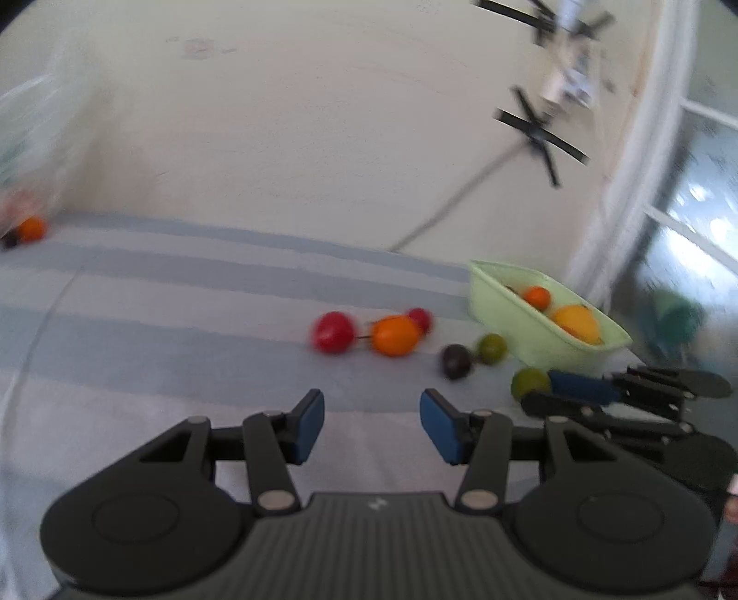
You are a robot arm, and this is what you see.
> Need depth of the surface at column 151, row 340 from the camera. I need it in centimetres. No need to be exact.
Depth: 18 cm.
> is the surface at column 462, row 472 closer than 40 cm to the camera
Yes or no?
Yes.
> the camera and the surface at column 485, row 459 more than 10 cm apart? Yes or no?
No.
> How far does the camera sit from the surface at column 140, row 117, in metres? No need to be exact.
0.28 m from the camera.
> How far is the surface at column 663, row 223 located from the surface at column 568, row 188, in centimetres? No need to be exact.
It's about 22 cm.
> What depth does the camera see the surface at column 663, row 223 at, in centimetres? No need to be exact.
48 cm from the camera.
